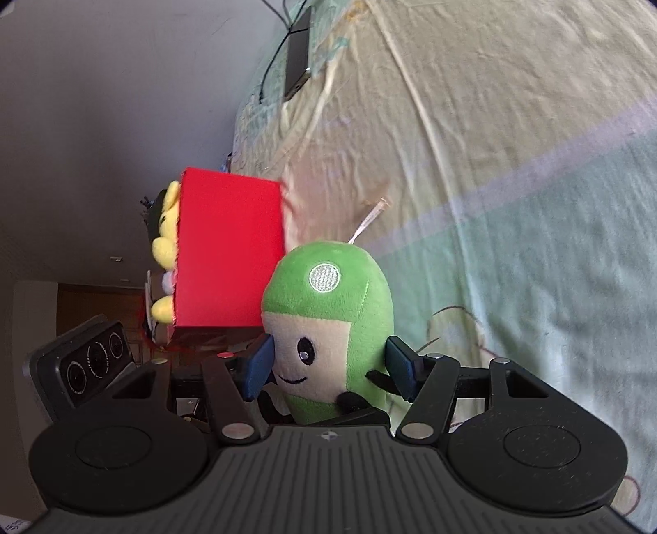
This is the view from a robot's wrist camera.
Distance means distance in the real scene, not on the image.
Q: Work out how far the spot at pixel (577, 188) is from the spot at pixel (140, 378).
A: about 17.4 cm
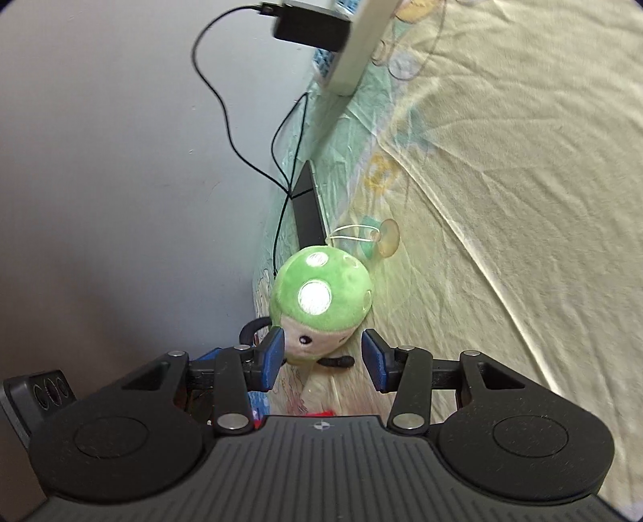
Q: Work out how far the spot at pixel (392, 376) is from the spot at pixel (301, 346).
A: about 14.2 cm
